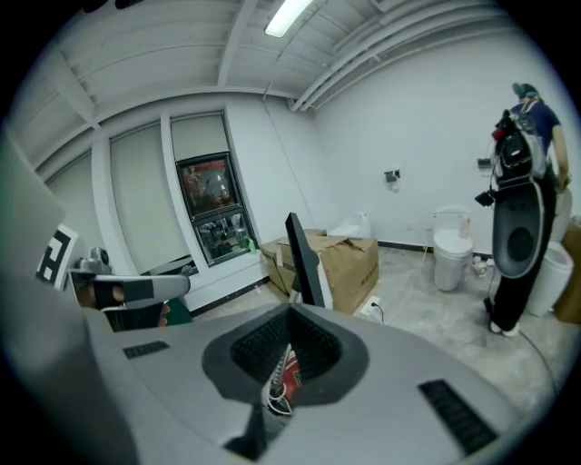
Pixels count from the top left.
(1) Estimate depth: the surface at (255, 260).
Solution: 1.771m
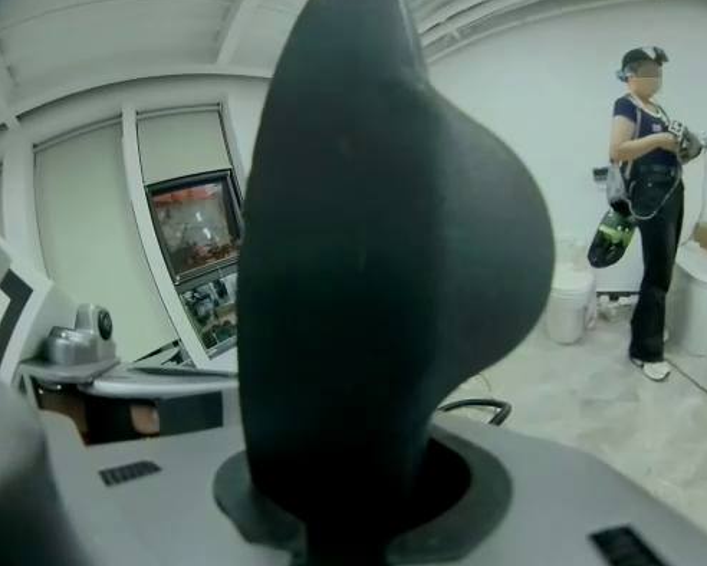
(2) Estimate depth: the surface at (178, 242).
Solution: 1.453m
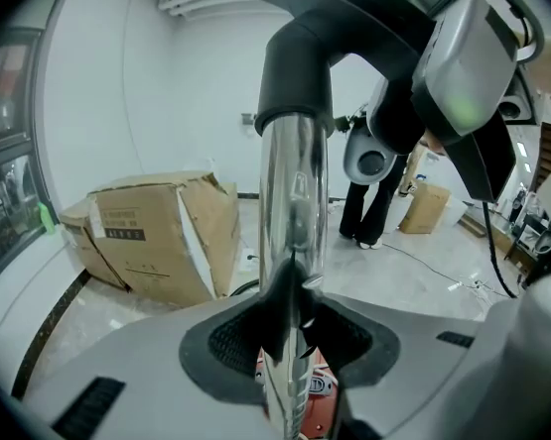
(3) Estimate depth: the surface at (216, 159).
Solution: 1.806m
